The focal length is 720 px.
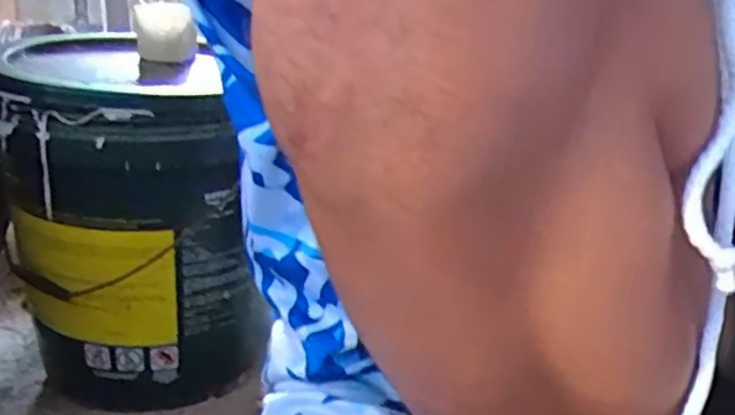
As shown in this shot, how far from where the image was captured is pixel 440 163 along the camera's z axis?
0.536 ft

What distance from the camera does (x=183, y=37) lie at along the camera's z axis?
2.558ft

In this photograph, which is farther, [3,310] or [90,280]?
[3,310]

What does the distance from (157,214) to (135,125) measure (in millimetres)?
82

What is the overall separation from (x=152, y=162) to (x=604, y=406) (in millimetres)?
464

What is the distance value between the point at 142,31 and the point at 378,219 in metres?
0.669

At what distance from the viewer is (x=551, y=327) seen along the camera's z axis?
0.732ft

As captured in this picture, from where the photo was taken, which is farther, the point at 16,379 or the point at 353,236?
the point at 16,379

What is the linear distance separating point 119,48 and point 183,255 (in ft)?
0.865

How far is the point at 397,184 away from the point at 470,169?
17mm

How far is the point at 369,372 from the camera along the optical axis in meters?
0.323

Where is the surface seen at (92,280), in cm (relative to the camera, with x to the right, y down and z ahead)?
(-24.7, 6.6, 64.4)

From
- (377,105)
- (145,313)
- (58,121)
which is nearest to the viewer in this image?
(377,105)

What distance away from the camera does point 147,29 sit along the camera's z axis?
0.772 meters

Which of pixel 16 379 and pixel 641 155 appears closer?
pixel 641 155

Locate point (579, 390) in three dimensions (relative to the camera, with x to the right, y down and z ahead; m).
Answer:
(0.073, 0.063, 0.248)

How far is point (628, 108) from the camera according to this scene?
7.41 inches

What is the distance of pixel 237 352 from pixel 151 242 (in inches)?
7.76

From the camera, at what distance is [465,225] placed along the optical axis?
18.4 centimetres

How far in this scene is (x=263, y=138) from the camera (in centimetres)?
29.0

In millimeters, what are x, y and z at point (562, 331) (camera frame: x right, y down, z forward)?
(61, 39, 225)

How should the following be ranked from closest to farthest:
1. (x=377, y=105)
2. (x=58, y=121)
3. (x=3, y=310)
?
(x=377, y=105)
(x=58, y=121)
(x=3, y=310)

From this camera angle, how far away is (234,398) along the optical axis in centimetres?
76.3
